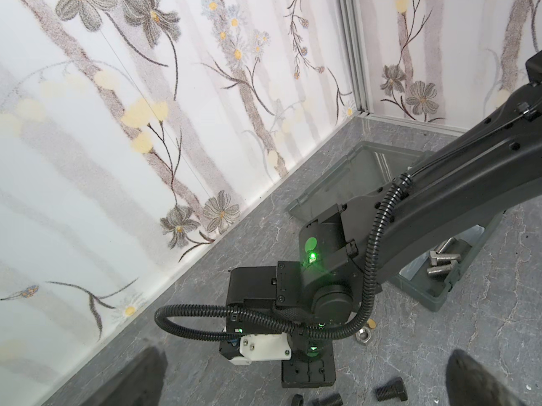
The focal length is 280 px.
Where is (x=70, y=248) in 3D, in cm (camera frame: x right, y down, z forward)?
(-37.0, 7.9, 57.5)

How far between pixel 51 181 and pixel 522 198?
2.130ft

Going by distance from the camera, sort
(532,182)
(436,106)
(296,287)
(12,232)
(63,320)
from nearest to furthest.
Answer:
(532,182)
(296,287)
(12,232)
(63,320)
(436,106)

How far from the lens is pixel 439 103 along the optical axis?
2.388 feet

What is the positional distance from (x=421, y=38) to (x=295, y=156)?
1.435 feet

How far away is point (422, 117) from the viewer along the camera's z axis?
2.590ft

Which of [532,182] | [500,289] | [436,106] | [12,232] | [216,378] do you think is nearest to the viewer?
[532,182]

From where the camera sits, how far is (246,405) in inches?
17.15

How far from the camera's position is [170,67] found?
1.890ft

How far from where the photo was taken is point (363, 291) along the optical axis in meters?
0.23

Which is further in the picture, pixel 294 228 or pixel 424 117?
pixel 424 117

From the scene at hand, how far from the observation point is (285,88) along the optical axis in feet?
2.44

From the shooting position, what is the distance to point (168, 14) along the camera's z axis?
54.6cm

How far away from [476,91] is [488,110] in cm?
5.4

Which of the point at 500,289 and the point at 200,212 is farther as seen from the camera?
the point at 200,212

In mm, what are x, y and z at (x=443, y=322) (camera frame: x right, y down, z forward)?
(265, 172, 403)

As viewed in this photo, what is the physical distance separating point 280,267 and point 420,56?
2.298 ft

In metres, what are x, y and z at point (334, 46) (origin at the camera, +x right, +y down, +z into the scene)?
(0.190, -0.432, 0.804)

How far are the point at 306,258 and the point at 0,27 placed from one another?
20.73 inches

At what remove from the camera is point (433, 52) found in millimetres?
667

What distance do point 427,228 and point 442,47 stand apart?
65.6 centimetres

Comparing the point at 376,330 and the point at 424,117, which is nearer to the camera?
the point at 376,330

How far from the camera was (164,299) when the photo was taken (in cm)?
64.1
